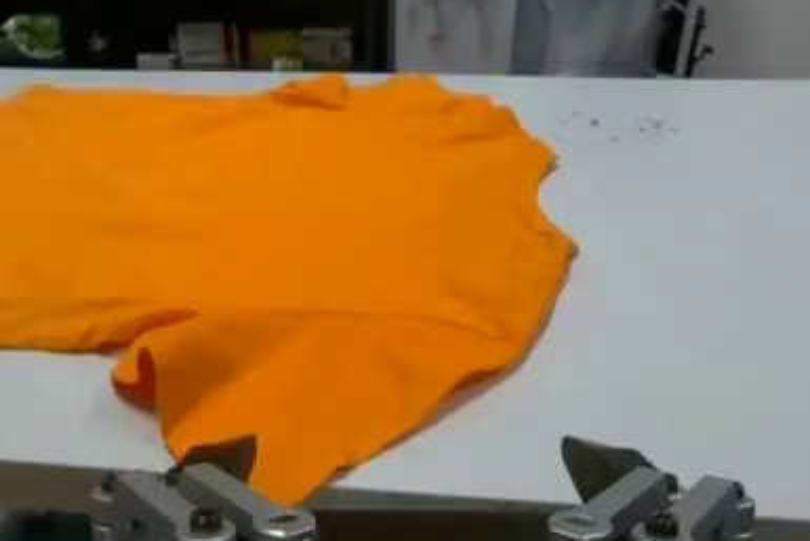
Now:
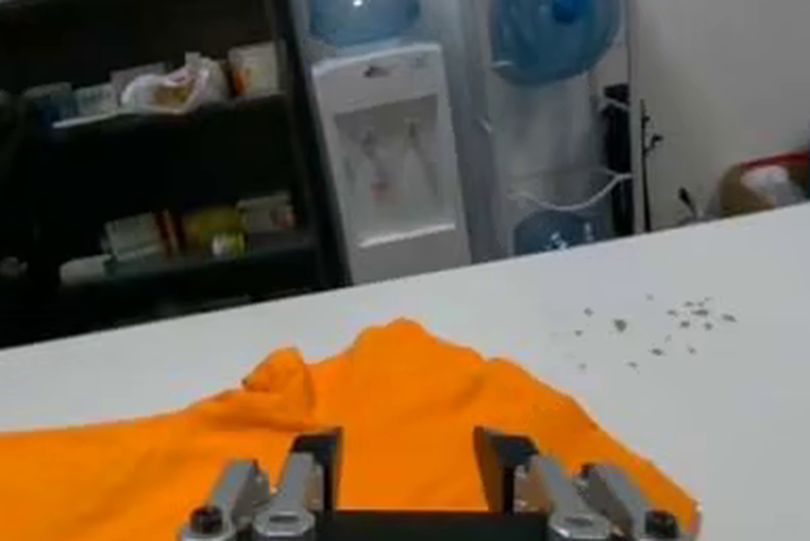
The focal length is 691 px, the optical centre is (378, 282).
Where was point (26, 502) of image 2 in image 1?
[155, 144]
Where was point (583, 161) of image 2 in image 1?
[633, 59]
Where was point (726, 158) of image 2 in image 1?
hidden
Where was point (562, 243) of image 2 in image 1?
hidden
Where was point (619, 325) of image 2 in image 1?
[593, 123]
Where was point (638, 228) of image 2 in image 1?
hidden
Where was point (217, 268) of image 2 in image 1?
hidden
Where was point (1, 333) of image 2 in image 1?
hidden
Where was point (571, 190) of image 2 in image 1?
hidden
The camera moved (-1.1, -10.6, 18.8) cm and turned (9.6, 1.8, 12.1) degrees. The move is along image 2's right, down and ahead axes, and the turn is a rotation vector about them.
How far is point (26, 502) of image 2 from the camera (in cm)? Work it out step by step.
In image 1: (155, 144)
Lens distortion: small
Corrected for the turn = (155, 144) rotated by (-9.6, -1.8, -12.1) degrees = (122, 311)
Parallax in y = 311 − 502 = -191 px
Pixels from centre = 311 − 282 = 29 px
Depth = (focal length × move down − pixels from centre × move ahead) ÷ parallax = (691 × (-10.6) − 29 × 18.8) ÷ (-191) = (-7324.6 − 545.2) ÷ (-191) = -7869.8 ÷ (-191) = 41.2 cm
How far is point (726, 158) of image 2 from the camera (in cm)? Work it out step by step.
In image 1: hidden, so can't triangulate
Depth ≈ 202.6 cm
